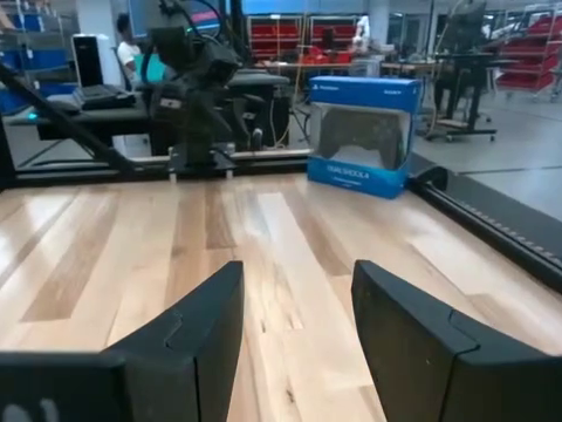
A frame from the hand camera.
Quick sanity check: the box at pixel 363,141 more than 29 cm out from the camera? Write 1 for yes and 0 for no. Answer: 1
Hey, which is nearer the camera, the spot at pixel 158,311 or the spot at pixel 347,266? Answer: The spot at pixel 158,311.
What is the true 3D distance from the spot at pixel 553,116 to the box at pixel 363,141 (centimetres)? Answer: 531.4 cm.
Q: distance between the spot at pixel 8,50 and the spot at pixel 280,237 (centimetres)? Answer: 401.0 cm.
